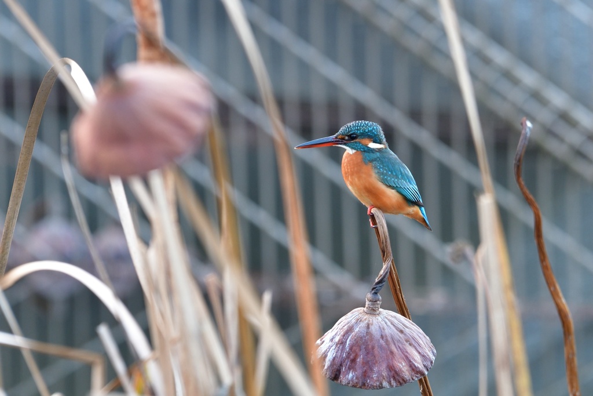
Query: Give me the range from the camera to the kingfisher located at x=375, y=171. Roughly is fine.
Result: Looks like 87 centimeters.
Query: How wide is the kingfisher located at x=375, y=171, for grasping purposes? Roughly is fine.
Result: Best guess: 5 centimeters.
